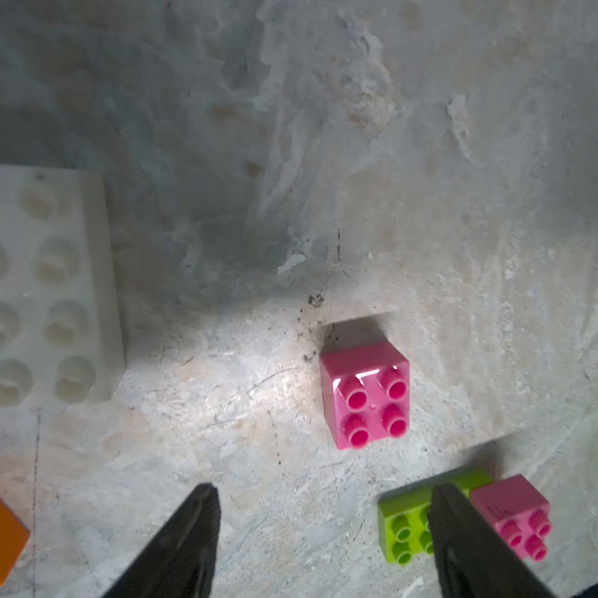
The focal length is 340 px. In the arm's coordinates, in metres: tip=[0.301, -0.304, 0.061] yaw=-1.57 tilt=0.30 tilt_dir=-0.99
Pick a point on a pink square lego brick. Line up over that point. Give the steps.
Pink square lego brick: pixel (365, 374)
Going straight down, the gripper lands at: (293, 390)
Error right in the image ≈ 0.026 m
Error up in the image ≈ 0.013 m
Image right, in the arm's axes = (cos(yaw), sin(yaw)) = (cos(-1.57), sin(-1.57)) = (0.001, -1.000)
Image up, in the arm's axes = (-sin(yaw), cos(yaw)) = (1.000, 0.001)
Move = error right × image right + error up × image up = 0.026 × (0.001, -1.000) + 0.013 × (1.000, 0.001) = (0.013, -0.026) m
Goal = tip + move = (0.301, -0.304) + (0.013, -0.026) = (0.314, -0.330) m
Length of the move = √(0.013² + (-0.026)²) = 0.029 m
Lined up before the move (within 0.02 m)? 0.029 ≥ 0.02, so no
